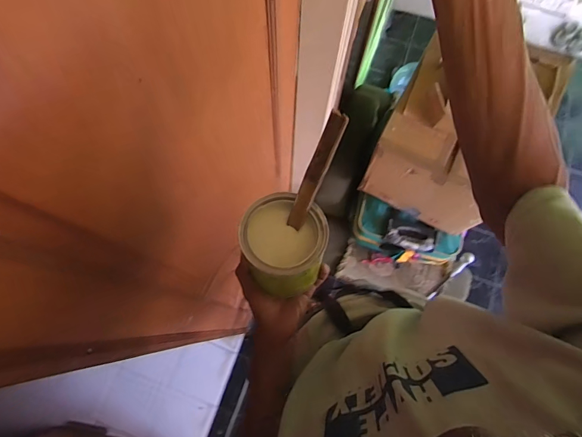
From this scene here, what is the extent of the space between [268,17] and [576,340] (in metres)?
0.596

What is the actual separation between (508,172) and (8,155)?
1.346ft

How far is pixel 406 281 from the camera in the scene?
1.643 metres

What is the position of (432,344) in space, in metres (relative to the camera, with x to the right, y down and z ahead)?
(0.139, 0.124, 0.363)

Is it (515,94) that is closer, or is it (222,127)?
(515,94)

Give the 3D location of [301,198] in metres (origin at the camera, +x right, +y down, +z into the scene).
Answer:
(0.013, -0.024, 0.437)

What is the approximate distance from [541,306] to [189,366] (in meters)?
2.220

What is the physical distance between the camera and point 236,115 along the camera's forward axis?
0.643 metres

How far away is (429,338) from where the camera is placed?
376 millimetres

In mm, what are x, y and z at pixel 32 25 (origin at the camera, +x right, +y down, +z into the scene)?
(-154, -115, 211)

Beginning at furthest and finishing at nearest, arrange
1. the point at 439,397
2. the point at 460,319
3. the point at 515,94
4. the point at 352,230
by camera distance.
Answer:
the point at 352,230 > the point at 460,319 > the point at 515,94 > the point at 439,397

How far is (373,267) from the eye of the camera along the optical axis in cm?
167.3

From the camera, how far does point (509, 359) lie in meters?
0.279

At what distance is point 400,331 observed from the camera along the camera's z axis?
16.05 inches

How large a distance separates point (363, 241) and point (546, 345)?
1.340m

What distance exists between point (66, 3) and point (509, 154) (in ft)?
1.225

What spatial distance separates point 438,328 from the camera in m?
0.387

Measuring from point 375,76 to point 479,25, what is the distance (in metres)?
2.609

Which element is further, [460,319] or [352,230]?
[352,230]

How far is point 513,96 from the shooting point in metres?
0.320

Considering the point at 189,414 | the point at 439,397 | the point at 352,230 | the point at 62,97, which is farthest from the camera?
the point at 189,414

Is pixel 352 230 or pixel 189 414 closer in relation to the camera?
pixel 352 230

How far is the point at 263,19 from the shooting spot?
59.6 cm
